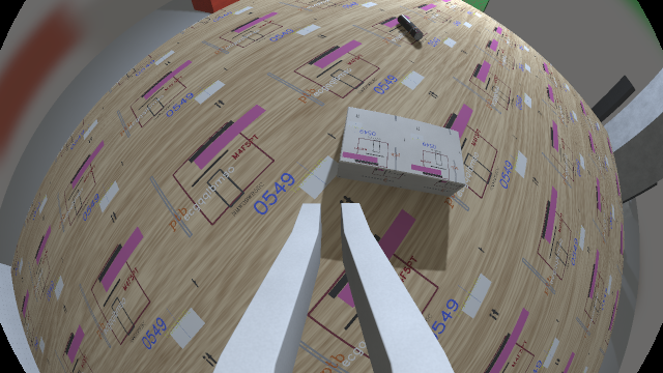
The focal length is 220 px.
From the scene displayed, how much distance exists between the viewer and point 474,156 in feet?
0.699

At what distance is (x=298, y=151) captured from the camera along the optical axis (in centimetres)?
20.2

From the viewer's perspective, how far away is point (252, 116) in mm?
216

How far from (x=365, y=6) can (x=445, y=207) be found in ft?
1.356

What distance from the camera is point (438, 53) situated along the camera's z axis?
0.290 meters

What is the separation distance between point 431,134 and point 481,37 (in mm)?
426

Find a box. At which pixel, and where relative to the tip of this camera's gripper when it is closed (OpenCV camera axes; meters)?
(401,153), offset (0.057, -0.044, 0.051)

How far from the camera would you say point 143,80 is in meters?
0.245

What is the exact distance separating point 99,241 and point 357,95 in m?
0.347

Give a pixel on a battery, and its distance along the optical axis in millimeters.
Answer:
(410, 27), 292 millimeters

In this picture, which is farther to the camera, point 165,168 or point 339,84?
point 339,84

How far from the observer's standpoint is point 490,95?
26.1 centimetres

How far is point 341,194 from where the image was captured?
0.188 m

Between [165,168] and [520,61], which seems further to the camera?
[520,61]

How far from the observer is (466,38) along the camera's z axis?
333mm

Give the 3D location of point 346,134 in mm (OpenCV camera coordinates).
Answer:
(12, -42, 176)

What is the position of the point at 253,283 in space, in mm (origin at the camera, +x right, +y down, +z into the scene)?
(-61, 76, 156)

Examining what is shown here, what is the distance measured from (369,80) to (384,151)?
4.91 inches

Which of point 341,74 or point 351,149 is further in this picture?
point 341,74
